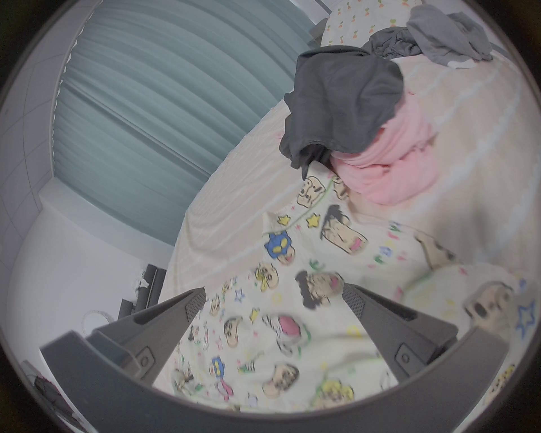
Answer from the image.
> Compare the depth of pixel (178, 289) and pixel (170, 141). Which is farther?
Pixel (170, 141) is deeper.
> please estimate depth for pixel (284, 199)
The depth is 266 mm.
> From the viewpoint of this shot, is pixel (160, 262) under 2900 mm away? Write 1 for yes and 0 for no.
1
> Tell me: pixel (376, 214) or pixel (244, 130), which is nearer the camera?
The nearer one is pixel (376, 214).
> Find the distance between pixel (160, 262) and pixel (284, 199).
Roughly 2571 mm.
